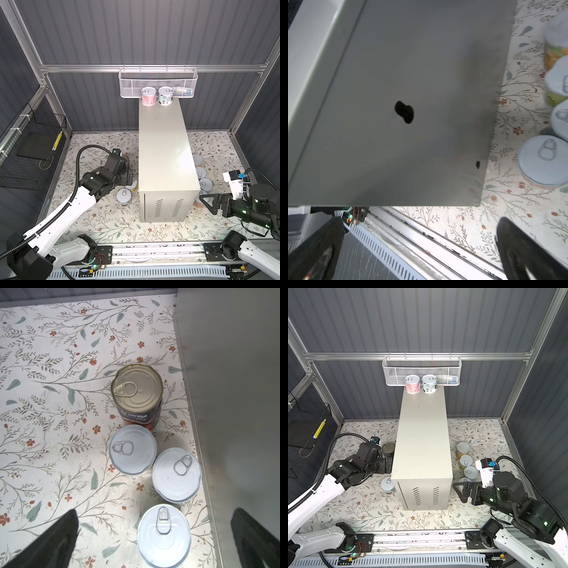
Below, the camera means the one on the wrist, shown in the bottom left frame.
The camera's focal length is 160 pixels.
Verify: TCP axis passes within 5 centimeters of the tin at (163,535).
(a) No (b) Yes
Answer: (a)
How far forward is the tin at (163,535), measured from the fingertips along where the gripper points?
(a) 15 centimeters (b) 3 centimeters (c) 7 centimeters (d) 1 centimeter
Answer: (c)
